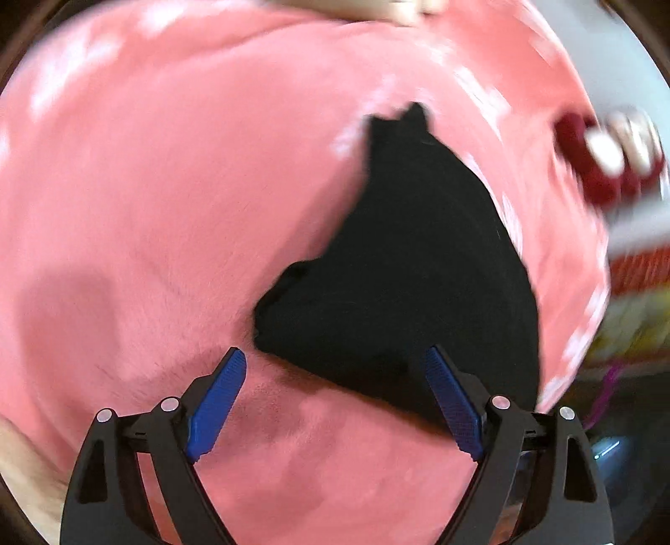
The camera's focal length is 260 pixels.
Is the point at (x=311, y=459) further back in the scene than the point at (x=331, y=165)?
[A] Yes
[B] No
[B] No
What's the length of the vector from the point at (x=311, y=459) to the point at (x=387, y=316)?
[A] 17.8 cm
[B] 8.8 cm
[B] 8.8 cm
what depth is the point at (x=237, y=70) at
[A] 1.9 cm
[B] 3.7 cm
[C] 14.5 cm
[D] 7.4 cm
[C] 14.5 cm
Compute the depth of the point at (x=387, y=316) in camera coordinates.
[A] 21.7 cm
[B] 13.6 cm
[B] 13.6 cm
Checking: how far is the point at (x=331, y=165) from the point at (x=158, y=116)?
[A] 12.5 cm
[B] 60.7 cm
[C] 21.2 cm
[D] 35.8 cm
[A] 12.5 cm
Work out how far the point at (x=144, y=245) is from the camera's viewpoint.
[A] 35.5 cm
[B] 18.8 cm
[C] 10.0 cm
[C] 10.0 cm
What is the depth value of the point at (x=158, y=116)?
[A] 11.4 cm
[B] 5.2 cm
[A] 11.4 cm
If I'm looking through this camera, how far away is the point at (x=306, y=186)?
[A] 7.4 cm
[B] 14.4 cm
[B] 14.4 cm
